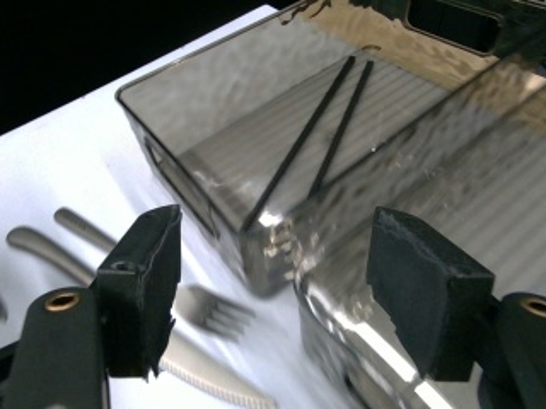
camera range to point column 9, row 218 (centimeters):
28.2
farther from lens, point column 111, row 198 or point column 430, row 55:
point column 430, row 55
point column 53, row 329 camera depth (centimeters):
5.5
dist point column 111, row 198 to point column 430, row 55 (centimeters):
30.3
